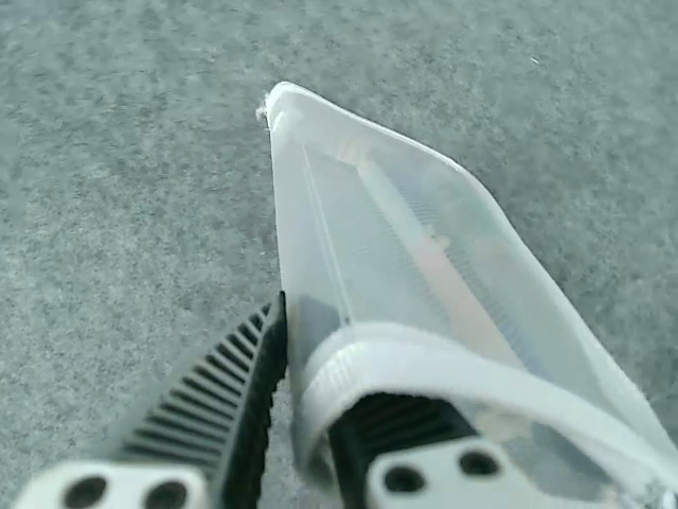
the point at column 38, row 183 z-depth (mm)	265
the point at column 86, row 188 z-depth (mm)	268
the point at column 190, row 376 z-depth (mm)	95
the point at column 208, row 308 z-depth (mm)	273
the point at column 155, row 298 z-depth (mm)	269
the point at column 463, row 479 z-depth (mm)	70
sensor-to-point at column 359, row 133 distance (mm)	279
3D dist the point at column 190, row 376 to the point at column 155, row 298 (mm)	189
